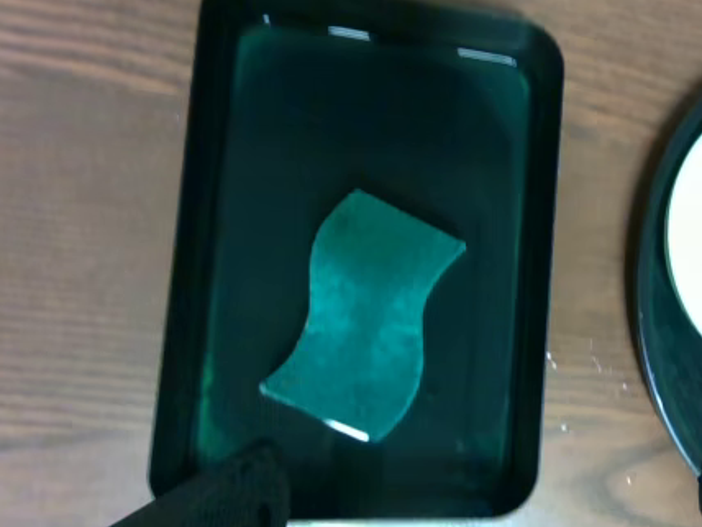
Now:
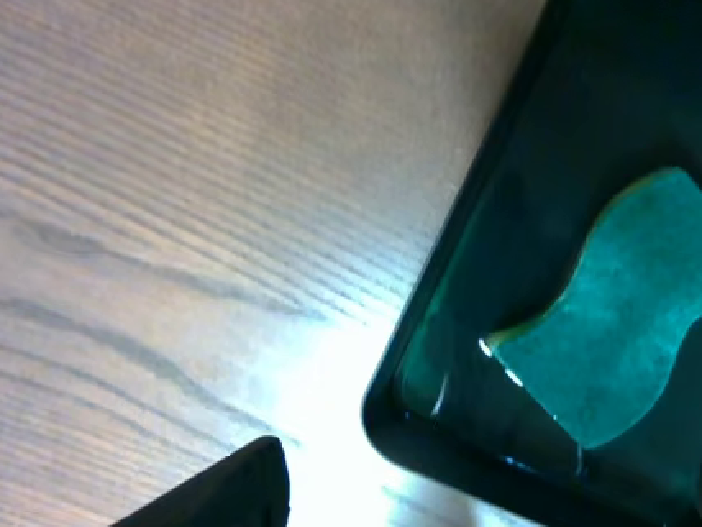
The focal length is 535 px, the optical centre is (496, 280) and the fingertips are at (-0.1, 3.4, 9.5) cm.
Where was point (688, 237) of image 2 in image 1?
[384, 238]
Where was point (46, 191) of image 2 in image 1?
out of view
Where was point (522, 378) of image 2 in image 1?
[296, 401]
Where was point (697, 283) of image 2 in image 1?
[406, 270]
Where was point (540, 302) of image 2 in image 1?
[297, 338]
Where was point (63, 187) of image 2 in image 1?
out of view
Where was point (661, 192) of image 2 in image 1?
[349, 212]
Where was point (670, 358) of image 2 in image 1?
[416, 337]
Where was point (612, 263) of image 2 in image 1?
[333, 279]
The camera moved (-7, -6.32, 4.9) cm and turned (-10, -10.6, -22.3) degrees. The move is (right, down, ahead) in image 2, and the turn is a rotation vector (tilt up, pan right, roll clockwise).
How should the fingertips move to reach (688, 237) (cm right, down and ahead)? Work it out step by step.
Match in image 1: (384, 238)
Lens distortion: small
With the camera's turn undone = (384, 238) rotated by (10, 10.6, 22.3) degrees = (523, 124)
Parallax in x = 523 − 688 = -165 px
Pixels from centre = 523 − 496 = 27 px
Depth = (focal length × move right − pixels from centre × move ahead) / parallax = (535 × (-7) − 27 × 4.9) / (-165) = (-3745 − 132.3) / (-165) = -3877.3 / (-165) = 23.5 cm
Right of the camera = (x − centre x) × depth / focal length = (688 − 496) × 23.5 / 535 = 8.4 cm
Down from the camera = (y − centre y) × depth / focal length = (237 − 280) × 23.5 / 535 = -1.9 cm
From the fingertips = (right, down, depth) − fingertips = (8.4, -1.9, 23.5) − (-0.1, 3.4, 9.5) = (8.5, -5.3, 14.0) cm
If I closed now, would that point be between the fingertips? no
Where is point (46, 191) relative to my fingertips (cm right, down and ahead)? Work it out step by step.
Match in image 1: out of view, so can't triangulate
Depth ≈ 24.4 cm
Right of the camera ≈ -20.8 cm
Down from the camera ≈ -4.2 cm
From the fingertips = (right, down, depth) − fingertips = (-20.8, -4.2, 24.4) − (-0.1, 3.4, 9.5) = (-20.7, -7.6, 14.9) cm
If I closed now, would that point be between the fingertips? no
